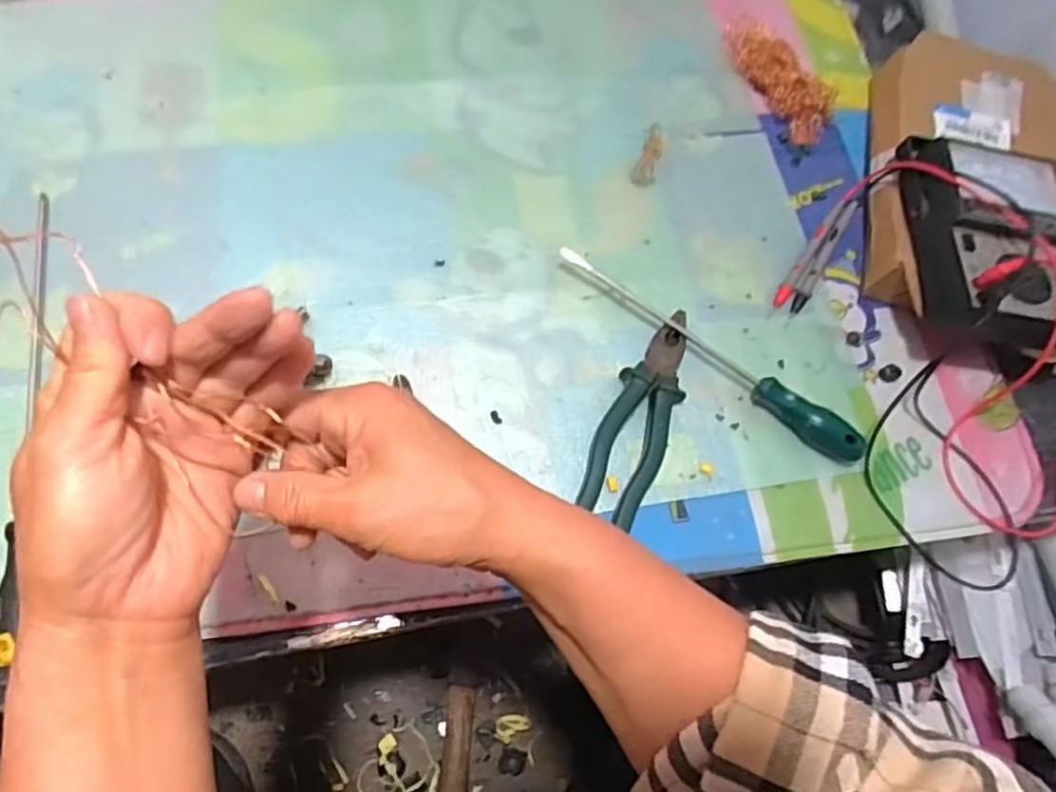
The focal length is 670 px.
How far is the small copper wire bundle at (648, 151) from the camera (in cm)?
63.2
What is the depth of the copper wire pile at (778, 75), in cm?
67.2
